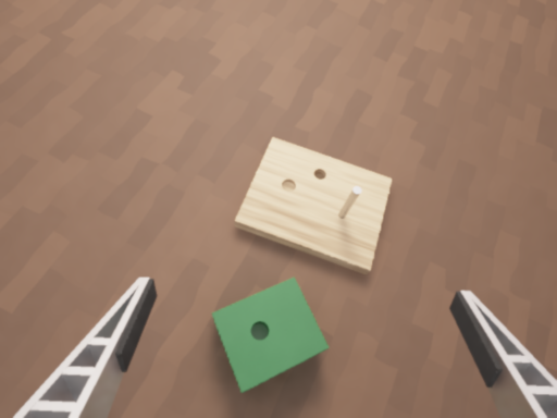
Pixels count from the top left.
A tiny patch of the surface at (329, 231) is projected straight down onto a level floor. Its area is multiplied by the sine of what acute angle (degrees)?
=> 90
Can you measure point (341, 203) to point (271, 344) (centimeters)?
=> 13.1
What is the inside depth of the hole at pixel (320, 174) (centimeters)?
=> 0.9
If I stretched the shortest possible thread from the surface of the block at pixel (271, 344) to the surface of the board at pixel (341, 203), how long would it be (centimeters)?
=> 3.2
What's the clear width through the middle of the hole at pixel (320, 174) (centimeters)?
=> 1.1
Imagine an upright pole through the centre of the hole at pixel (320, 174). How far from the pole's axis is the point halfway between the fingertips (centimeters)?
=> 14.6
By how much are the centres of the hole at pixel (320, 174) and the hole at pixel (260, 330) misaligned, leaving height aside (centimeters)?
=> 14.4
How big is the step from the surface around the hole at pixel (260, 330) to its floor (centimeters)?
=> 1.0
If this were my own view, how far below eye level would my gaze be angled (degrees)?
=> 63
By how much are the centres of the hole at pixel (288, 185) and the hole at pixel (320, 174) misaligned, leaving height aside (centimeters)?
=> 3.1
